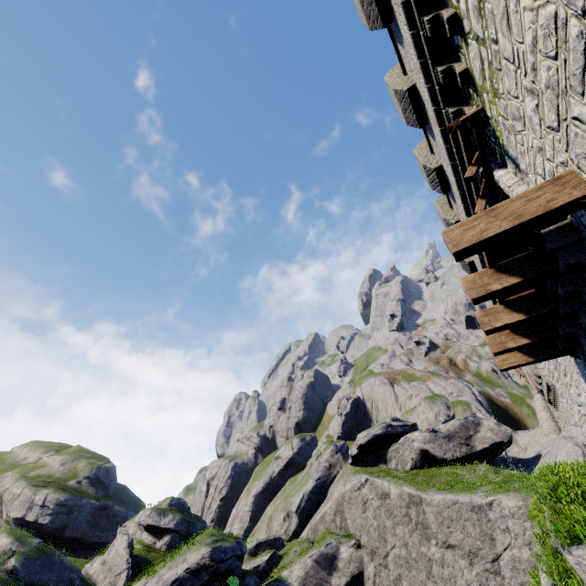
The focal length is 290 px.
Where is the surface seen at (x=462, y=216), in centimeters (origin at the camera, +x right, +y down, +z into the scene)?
(656, -295, 1131)

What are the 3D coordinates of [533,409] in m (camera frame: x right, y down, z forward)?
(43.86, 21.30, 53.47)

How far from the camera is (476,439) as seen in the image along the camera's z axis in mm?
36094

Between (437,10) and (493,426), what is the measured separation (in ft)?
147

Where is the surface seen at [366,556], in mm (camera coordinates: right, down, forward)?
(7732, 27613, 30734)

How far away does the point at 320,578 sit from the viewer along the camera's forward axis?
2998 centimetres

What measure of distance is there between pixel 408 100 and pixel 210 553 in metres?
35.8

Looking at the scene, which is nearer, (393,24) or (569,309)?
(569,309)

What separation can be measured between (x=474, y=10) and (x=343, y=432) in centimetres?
6327

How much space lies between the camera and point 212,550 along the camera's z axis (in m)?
26.5

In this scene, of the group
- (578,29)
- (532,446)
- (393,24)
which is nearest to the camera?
(578,29)

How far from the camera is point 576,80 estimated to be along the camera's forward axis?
3258mm

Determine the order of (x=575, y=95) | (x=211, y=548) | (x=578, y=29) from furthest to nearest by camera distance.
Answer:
(x=211, y=548) → (x=575, y=95) → (x=578, y=29)

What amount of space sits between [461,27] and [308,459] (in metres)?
74.6

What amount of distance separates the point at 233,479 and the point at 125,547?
3916cm

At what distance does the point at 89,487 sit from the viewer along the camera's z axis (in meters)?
48.3

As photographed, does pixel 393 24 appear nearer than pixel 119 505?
Yes

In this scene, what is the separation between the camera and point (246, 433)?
77.2 metres

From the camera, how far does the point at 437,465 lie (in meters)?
34.0

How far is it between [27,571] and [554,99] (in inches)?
1637

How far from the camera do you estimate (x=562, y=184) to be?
13.4ft

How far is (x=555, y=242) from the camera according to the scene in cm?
483

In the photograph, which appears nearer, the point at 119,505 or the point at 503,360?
the point at 503,360
